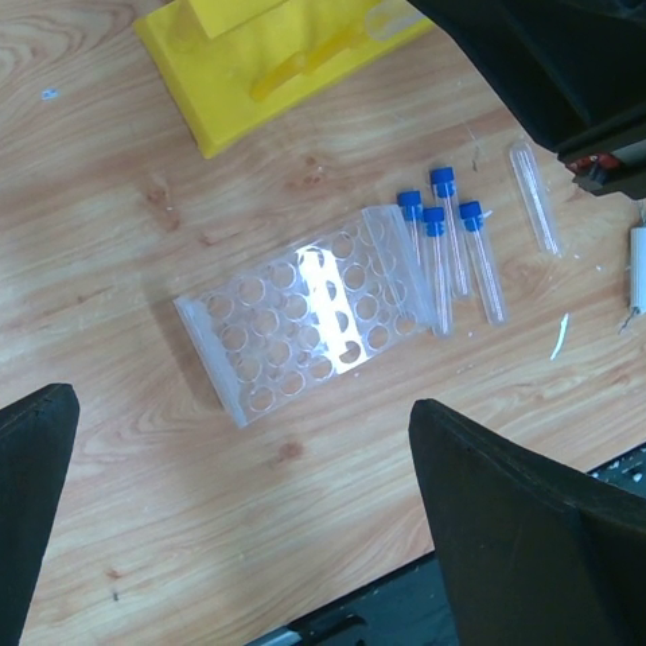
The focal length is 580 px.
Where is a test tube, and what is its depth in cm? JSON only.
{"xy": [469, 209], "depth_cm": 36.1}
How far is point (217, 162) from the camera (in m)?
0.33
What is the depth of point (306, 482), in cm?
37.3
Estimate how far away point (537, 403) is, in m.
0.41
